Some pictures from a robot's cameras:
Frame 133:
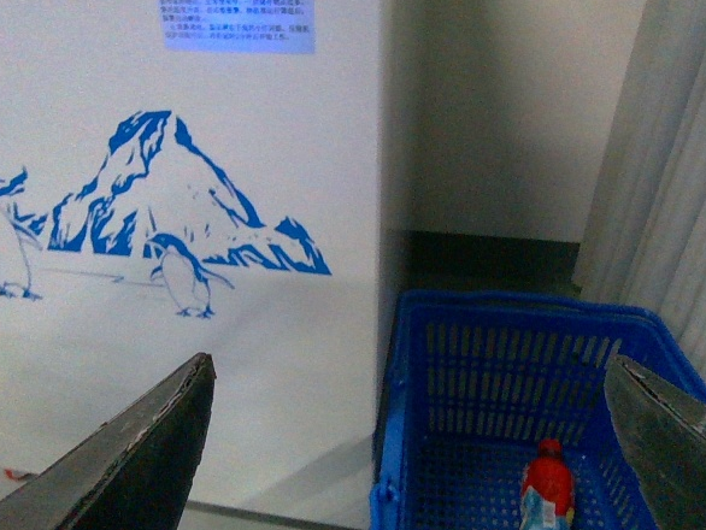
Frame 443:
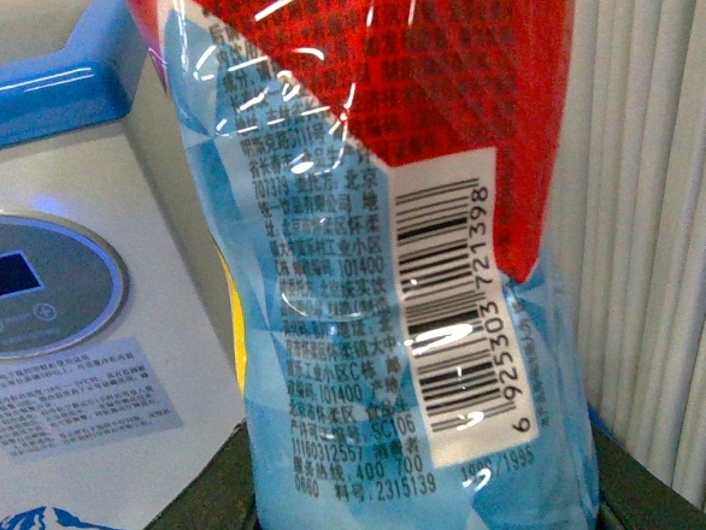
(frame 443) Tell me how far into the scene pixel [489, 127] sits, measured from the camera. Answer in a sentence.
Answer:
Looking through the camera, pixel [489, 127] is about 6 centimeters away.
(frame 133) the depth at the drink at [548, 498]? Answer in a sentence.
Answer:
Measured from the camera, the drink at [548, 498] is 60 centimeters away.
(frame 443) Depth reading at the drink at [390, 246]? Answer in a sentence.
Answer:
The distance between the lens and the drink at [390, 246] is 6 centimeters.
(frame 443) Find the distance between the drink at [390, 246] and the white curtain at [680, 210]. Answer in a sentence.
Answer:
Measured in 3D, the distance from the drink at [390, 246] to the white curtain at [680, 210] is 44 centimeters.
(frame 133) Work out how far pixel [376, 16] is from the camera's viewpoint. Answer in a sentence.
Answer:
Pixel [376, 16] has a depth from the camera of 27 centimeters.
